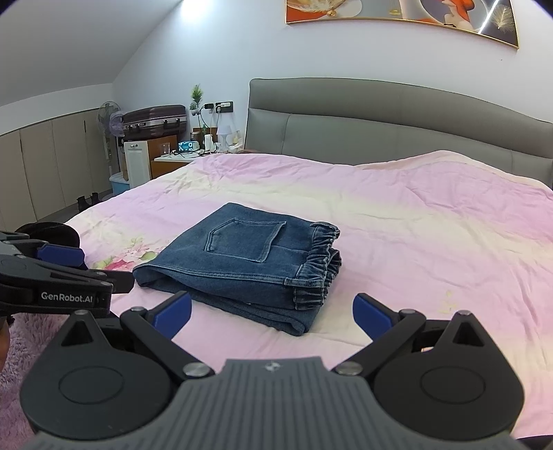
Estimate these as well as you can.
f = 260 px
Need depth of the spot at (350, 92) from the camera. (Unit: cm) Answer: approx. 109.1 centimetres
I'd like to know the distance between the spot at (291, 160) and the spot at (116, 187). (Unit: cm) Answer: approx. 169.8 centimetres
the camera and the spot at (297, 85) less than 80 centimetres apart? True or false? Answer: false
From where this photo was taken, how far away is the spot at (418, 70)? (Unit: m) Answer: approx. 0.961 metres
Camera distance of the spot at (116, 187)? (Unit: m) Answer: approx. 1.918 metres
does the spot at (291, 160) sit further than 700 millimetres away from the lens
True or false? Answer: true
